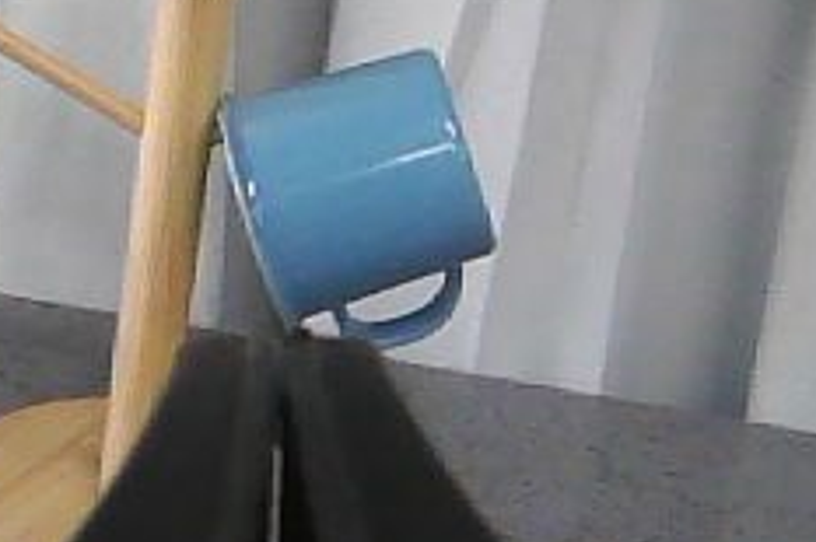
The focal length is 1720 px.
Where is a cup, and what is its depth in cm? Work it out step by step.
Pixel: (348, 159)
Edges: (251, 240), (476, 173)
Span in the image = sqrt((476 - 251)**2 + (240 - 173)**2) = 235 px
Actual span ~ 6.8 cm
Distance = focal length * actual span / span in the image = 1720 * 6.8 / 235 = 49.8 cm
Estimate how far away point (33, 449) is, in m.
0.575
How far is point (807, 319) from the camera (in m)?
0.676
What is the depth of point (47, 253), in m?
0.709
